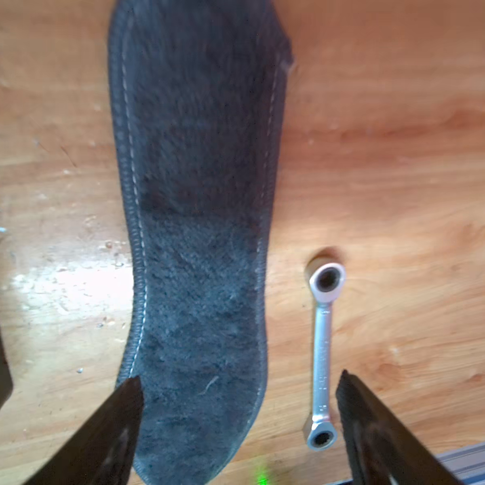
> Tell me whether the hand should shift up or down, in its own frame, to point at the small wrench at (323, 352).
Down
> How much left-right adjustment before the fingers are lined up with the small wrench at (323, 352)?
Right by 47 mm
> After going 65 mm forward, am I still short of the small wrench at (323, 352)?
No
